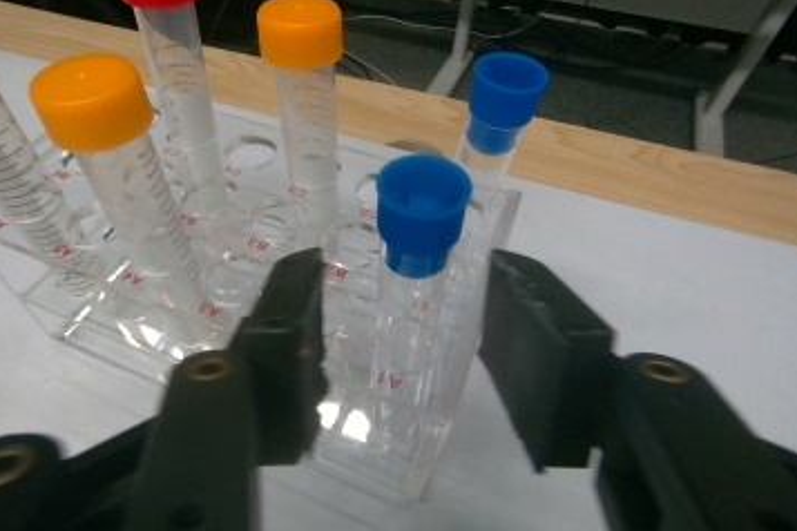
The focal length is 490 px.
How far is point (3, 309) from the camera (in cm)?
20.5
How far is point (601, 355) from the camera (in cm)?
7.0
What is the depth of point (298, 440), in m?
0.079
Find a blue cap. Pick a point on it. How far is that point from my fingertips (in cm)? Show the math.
Where the fingertips would meet: at (394, 290), depth: about 11.2 cm
Blue cap: at (512, 79), depth: about 10.8 cm
Ahead = object depth - fingertip depth = 10.8 - 11.2 = -0.4 cm
Right of the fingertips: about 2.6 cm
Down from the fingertips: about -4.8 cm
Total distance = sqrt(ahead^2 + right^2 + down^2) = sqrt((-0.4)^2 + 2.6^2 + (-4.8)^2) = 5.5 cm
